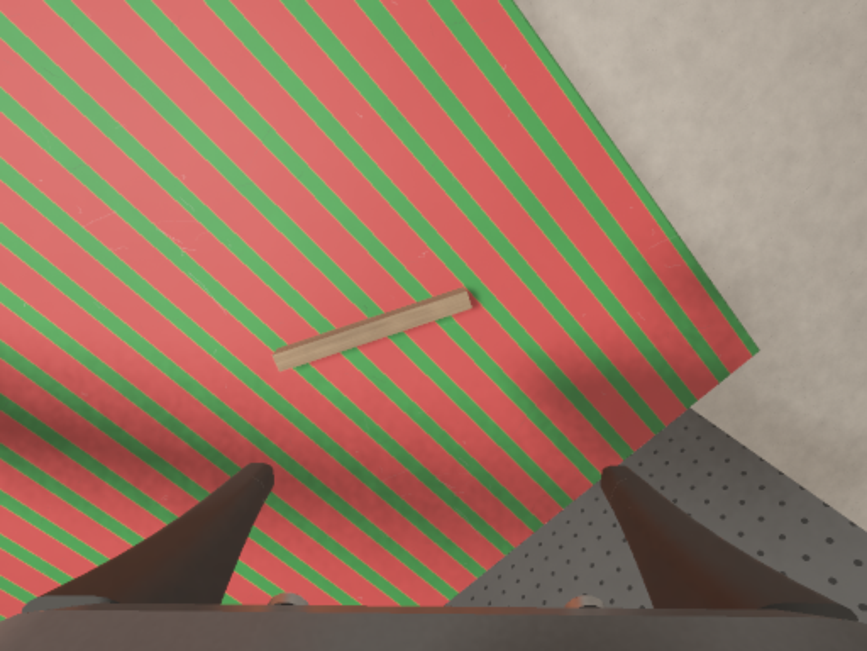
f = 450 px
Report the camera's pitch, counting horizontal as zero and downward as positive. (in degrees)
73°.
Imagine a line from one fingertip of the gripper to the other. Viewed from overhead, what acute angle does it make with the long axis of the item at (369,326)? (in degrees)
18°.
